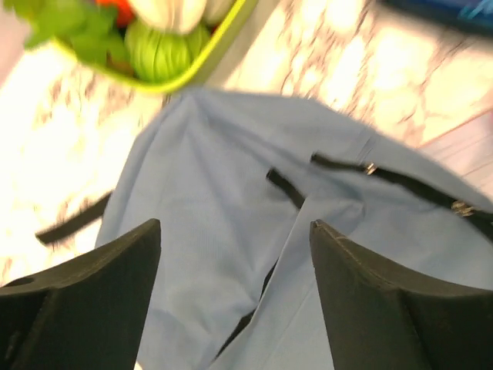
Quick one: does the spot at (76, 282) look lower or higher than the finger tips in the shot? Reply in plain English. In the shot, the spot at (76, 282) appears lower than the finger tips.
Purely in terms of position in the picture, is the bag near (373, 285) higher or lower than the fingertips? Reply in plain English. In the picture, the bag near (373, 285) appears lower than the fingertips.
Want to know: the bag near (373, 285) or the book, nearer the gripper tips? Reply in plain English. Of the bag near (373, 285) and the book, the manipulator's fingertips sit nearer to the bag.
